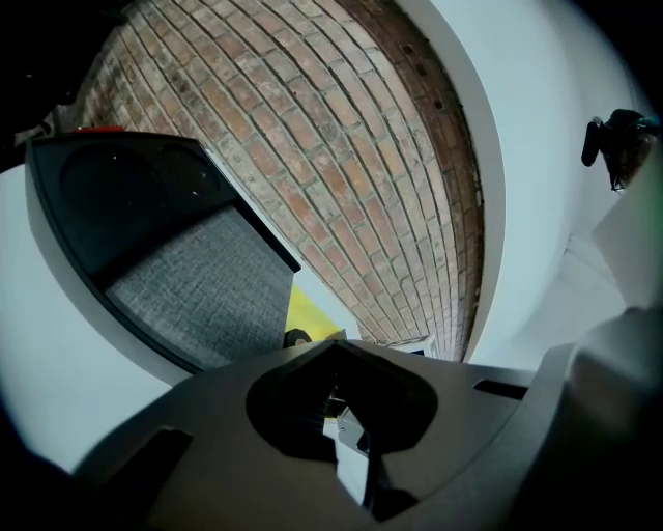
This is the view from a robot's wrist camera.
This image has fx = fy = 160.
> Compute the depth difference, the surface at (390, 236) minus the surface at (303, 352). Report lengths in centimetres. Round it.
39 centimeters
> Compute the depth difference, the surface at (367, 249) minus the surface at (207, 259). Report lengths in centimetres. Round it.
38 centimeters
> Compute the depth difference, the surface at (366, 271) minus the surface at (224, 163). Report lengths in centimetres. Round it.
23 centimeters
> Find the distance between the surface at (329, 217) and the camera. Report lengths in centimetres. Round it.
42 centimeters
